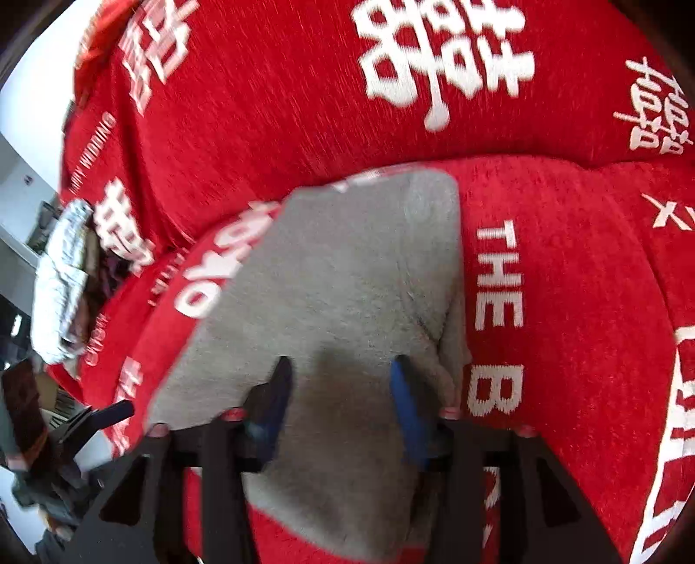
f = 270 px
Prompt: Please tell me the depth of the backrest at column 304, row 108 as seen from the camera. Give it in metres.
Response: 0.246 m

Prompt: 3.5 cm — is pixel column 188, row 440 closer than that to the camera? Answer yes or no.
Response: no

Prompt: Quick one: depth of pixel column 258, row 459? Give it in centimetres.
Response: 6.4 cm

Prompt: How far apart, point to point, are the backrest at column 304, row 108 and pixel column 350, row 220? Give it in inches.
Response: 6.2 in

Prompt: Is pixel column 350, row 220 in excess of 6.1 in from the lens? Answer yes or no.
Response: yes

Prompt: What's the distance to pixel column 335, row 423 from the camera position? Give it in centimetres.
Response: 11.8 cm

